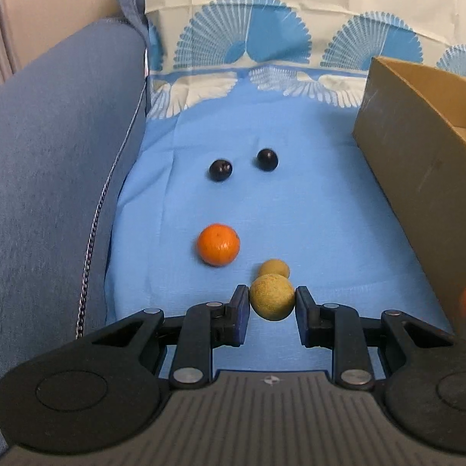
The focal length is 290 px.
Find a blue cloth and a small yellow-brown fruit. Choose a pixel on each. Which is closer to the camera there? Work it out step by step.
Blue cloth: pixel (319, 205), depth ≈ 32.1 cm
Small yellow-brown fruit: pixel (272, 299), depth ≈ 13.3 cm
Compare the depths: 13.3 < 32.1
Closer: small yellow-brown fruit
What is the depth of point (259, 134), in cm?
39.3
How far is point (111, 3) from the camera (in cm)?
47.4
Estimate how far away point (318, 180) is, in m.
0.347
